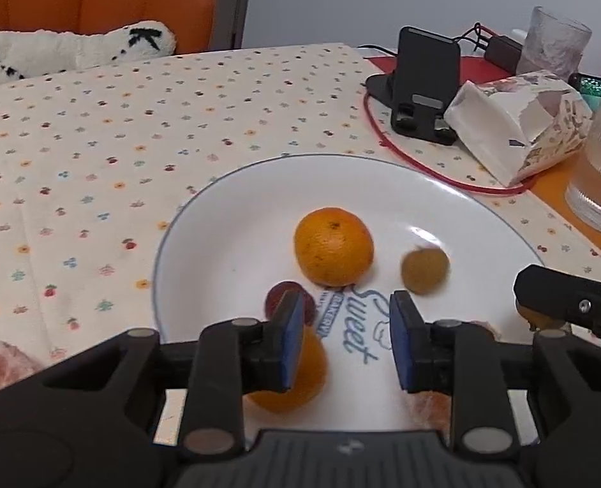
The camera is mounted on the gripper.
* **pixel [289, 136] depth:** 38.0 cm
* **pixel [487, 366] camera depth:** 8.4 cm
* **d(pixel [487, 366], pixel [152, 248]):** 22.1 cm
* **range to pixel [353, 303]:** 25.6 cm
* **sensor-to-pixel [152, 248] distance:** 26.7 cm
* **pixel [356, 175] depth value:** 29.3 cm
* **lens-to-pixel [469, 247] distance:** 27.8 cm
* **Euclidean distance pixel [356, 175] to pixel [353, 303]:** 8.3 cm
